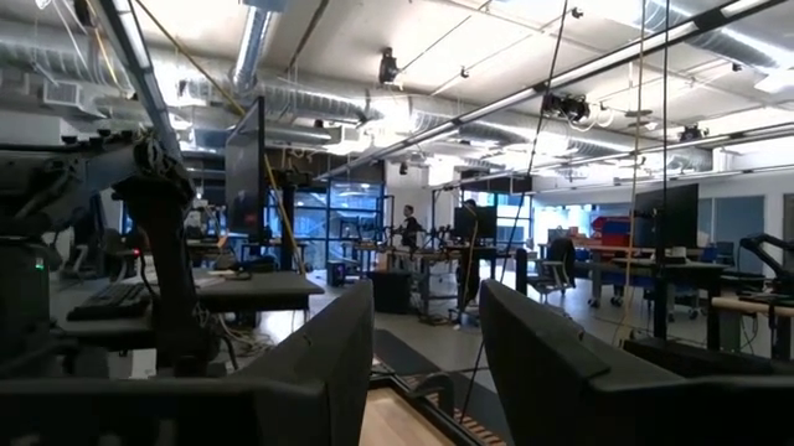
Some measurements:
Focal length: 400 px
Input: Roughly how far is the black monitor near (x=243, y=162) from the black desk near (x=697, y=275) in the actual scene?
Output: 2.791 m
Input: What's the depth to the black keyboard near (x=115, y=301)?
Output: 1.030 m
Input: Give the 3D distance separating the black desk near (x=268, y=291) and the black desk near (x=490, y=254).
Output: 3.801 m
